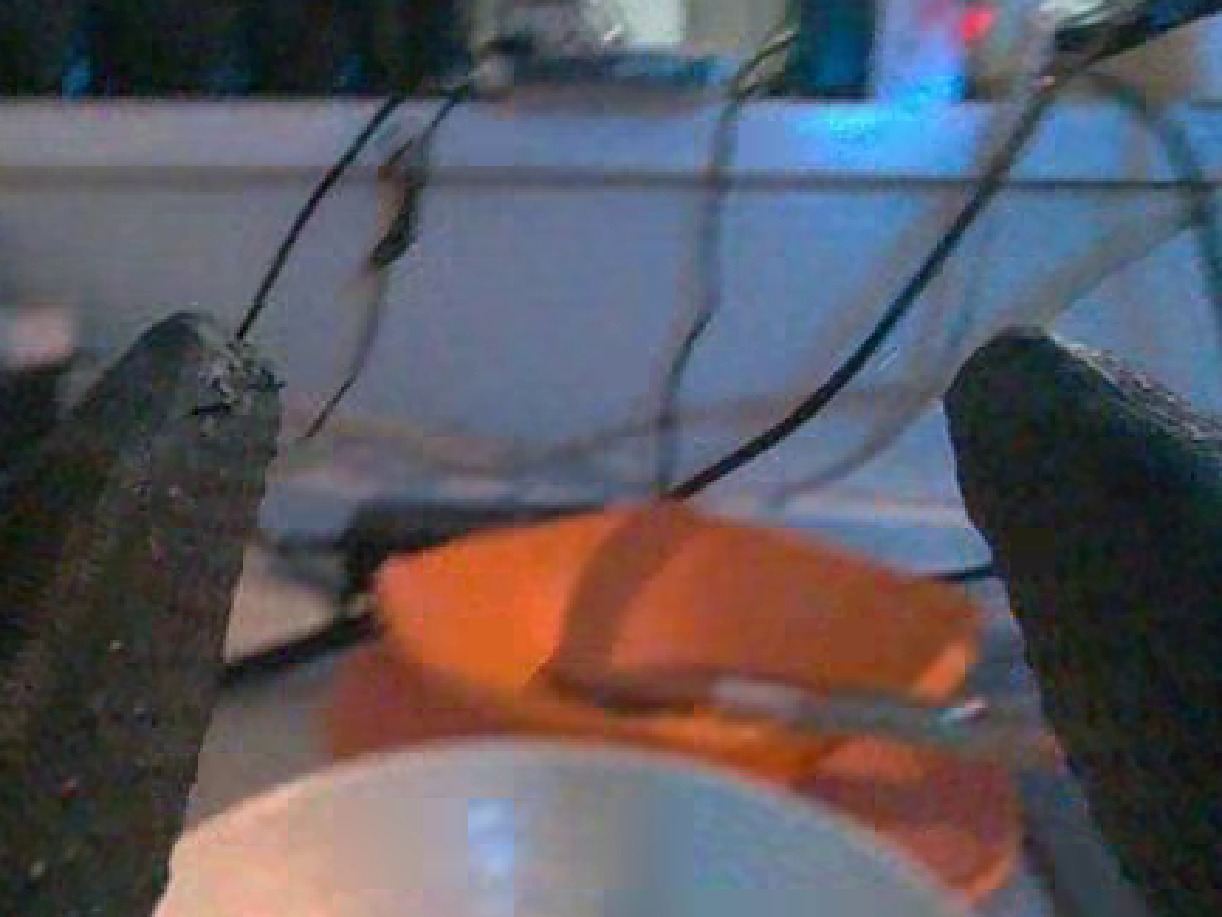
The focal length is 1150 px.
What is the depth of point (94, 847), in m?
0.07
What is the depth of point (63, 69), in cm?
63.3
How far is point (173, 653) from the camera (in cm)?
7.9
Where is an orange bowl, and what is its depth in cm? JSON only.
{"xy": [656, 585], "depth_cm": 44.9}
